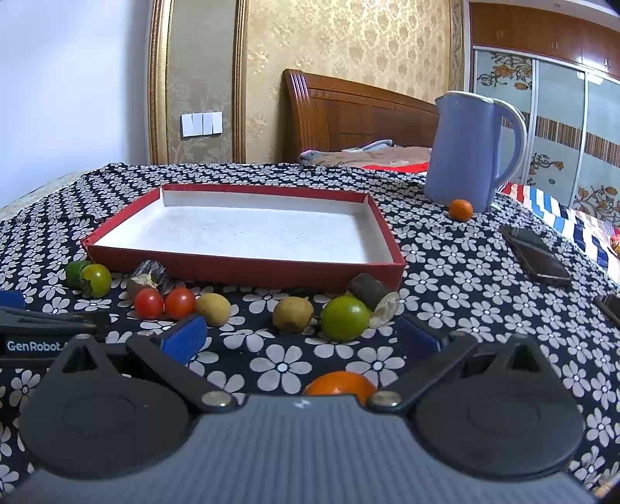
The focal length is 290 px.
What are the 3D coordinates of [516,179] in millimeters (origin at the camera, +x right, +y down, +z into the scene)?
(2516, -781, 2630)

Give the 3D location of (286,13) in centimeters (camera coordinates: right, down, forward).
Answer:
(-7.4, -112.8, 106.8)

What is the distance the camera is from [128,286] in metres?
0.21

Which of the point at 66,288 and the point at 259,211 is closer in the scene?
the point at 66,288

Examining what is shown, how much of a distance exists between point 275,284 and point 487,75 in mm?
3767

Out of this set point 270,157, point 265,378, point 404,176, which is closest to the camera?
point 265,378

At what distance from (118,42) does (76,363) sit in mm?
1234

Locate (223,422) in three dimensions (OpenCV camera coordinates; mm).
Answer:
(-16, 35, 49)

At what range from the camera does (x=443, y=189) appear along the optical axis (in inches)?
20.24

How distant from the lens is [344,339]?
19.8cm

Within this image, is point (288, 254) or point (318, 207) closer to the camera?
point (288, 254)

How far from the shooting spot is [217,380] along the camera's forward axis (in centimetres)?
16.2

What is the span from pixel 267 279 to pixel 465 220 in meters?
0.37

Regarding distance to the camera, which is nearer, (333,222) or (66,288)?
(66,288)

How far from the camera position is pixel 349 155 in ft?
4.16

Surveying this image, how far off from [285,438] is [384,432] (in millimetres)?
19

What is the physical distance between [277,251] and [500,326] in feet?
0.79

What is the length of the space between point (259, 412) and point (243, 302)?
0.19m

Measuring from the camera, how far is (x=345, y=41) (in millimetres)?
1348

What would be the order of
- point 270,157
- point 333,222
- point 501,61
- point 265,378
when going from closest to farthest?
point 265,378 < point 333,222 < point 270,157 < point 501,61

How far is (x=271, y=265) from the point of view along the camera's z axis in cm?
23.9

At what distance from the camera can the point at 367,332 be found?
0.688 ft

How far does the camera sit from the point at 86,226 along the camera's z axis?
14.23 inches
